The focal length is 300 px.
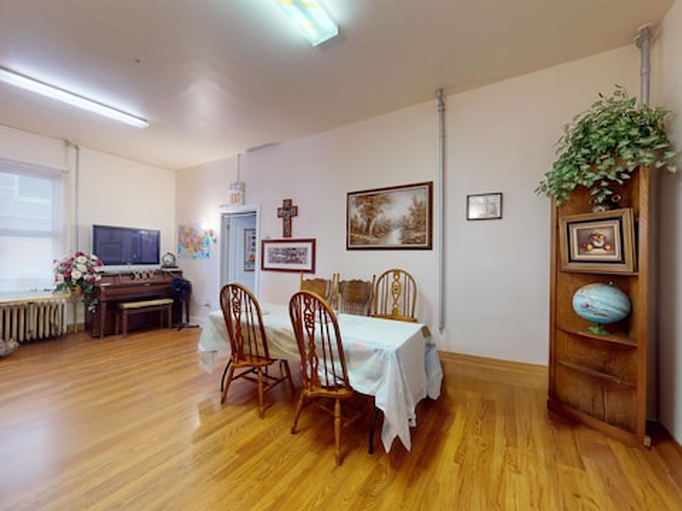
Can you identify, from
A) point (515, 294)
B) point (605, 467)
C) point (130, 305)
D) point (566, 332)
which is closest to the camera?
point (605, 467)

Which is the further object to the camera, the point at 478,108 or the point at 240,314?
the point at 478,108

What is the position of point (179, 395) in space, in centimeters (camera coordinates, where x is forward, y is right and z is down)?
(245, -138, 118)

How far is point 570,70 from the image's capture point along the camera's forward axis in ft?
8.71

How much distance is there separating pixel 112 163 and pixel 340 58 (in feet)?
13.9

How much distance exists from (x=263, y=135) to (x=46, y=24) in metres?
2.25

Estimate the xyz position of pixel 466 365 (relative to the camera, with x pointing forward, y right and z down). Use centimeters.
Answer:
(301, 119, 106)

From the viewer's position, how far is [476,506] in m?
1.48

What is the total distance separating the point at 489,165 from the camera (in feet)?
9.69

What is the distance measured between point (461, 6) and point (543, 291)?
225 cm

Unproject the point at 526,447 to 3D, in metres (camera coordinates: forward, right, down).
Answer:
(1.95, 1.13, 1.19)

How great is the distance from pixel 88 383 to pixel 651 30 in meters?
5.24

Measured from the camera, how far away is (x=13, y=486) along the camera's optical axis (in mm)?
1399

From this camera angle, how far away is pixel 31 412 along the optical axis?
205 centimetres

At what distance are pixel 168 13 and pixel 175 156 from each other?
10.6 feet

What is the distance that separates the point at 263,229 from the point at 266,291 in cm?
93

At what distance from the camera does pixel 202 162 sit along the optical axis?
505 cm

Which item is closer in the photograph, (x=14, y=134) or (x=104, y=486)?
(x=104, y=486)

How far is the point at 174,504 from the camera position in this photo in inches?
53.9

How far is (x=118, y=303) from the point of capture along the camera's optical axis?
4.25 meters

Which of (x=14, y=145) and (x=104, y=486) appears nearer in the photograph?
(x=104, y=486)

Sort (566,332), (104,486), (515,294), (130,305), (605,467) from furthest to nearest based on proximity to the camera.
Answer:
(130,305)
(515,294)
(566,332)
(605,467)
(104,486)

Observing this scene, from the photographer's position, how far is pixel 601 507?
151cm
